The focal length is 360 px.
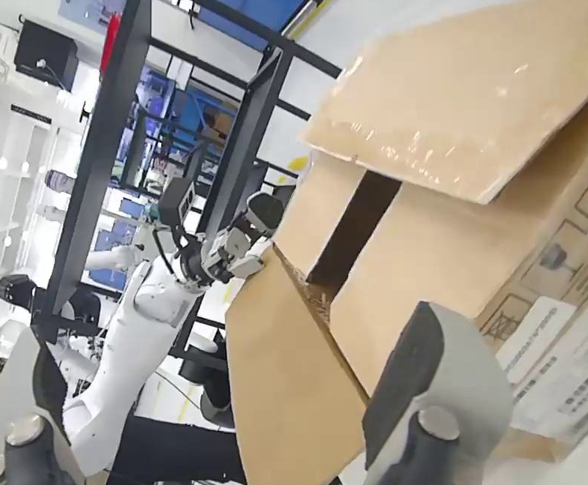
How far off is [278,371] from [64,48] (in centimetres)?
400.5

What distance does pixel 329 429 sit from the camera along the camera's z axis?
0.23m

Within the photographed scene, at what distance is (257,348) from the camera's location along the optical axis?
0.36 meters

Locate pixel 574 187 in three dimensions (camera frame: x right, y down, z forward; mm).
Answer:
(129, -25, 184)

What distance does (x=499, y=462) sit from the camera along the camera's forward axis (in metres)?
0.30

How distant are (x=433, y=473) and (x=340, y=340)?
0.21m

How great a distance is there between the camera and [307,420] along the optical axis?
9.88 inches

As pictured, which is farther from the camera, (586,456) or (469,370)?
(586,456)

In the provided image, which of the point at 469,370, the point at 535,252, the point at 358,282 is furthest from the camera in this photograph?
the point at 358,282

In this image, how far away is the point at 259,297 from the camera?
1.392ft

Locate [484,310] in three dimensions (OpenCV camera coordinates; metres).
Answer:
(0.096, 0.035, 0.195)

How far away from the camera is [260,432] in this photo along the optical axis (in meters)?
0.29

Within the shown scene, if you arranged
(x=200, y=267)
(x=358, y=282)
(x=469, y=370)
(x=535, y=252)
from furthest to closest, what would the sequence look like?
1. (x=200, y=267)
2. (x=358, y=282)
3. (x=535, y=252)
4. (x=469, y=370)

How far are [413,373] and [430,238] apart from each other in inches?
6.67

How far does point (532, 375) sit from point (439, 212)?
11.1 cm

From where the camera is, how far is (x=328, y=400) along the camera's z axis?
0.25 meters

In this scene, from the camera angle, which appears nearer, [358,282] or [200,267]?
[358,282]

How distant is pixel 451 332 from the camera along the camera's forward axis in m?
0.08

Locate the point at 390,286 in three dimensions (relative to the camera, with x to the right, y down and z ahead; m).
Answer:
(0.063, 0.031, 0.252)

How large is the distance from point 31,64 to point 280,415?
4155 millimetres

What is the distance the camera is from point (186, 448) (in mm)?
978

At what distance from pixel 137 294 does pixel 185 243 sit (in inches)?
4.92
